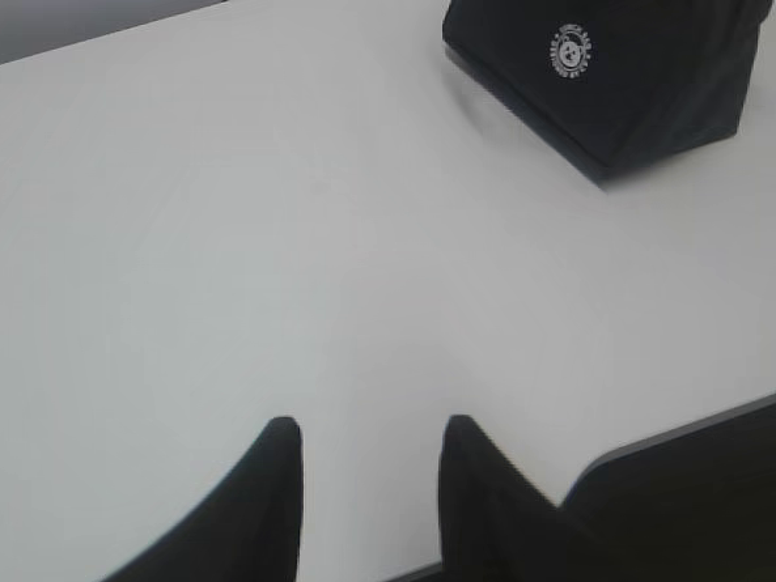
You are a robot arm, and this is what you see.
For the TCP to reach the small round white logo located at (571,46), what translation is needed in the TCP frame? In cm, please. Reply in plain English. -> Roughly 13.4cm to the right, 7.4cm up and 35.3cm forward.
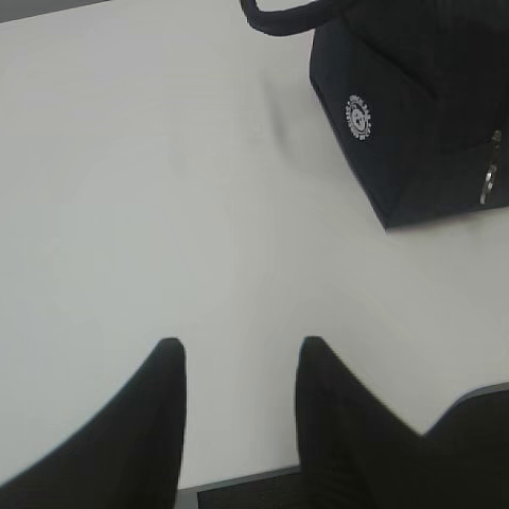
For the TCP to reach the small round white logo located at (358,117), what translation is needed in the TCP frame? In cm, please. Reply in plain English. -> Roughly 9.3cm to the right, 1.9cm up and 30.6cm forward.
